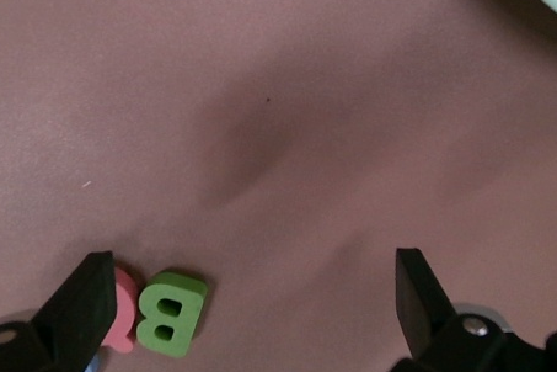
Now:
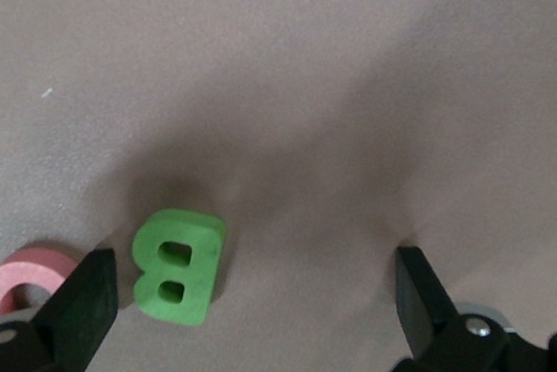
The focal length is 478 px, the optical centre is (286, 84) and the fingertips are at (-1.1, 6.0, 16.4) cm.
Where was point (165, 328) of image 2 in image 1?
[156, 355]
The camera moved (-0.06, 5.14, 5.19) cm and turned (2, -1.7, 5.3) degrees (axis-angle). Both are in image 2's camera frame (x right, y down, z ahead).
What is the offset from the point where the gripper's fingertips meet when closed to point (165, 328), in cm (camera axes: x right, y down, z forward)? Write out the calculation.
Match in image 1: (156, 355)
Lens distortion: small
With the camera's turn undone = (156, 355) rotated by (-2, 1.7, -5.3) degrees = (195, 386)
Parallax in y = 386 - 328 = 58 px
Pixels from centre = 386 - 84 = 302 px
Depth = (focal length * move down - pixels from centre * move ahead) / parallax = (478 * 5.14 - 302 * 5.19) / 58 = (2456.92 - 1567.38) / 58 = 889.54 / 58 = 15.3 cm
Right of the camera = (x - centre x) * depth / focal length = (165 - 286) * 15.3 / 478 = -3.9 cm
Down from the camera = (y - centre y) * depth / focal length = (328 - 84) * 15.3 / 478 = 7.8 cm
Offset = (right, down, depth) - fingertips = (-3.9, 7.8, 15.3) - (-1.1, 6.0, 16.4) = (-2.8, 1.8, -1.1) cm
Is that point where the fingertips would close? maybe
